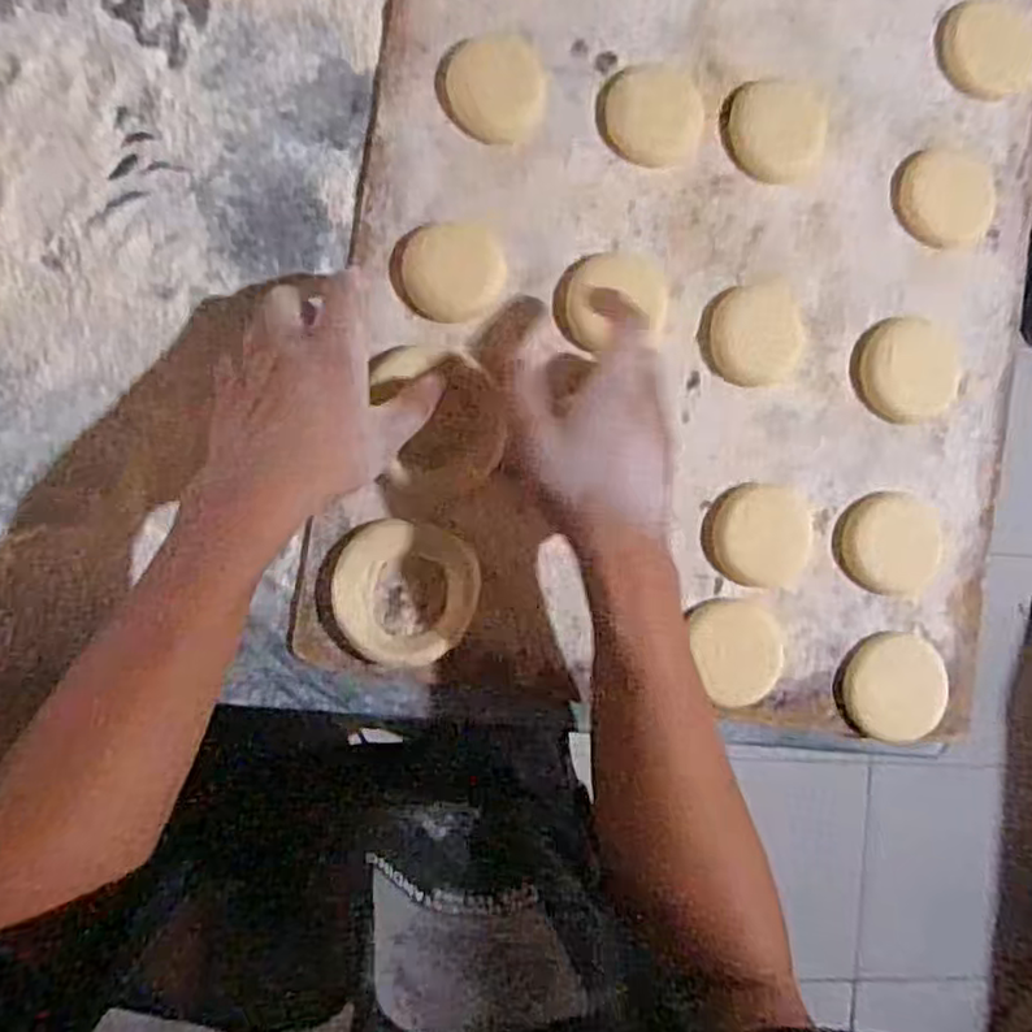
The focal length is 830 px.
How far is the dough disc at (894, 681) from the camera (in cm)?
50.8
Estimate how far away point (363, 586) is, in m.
0.462
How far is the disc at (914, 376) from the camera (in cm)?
51.4
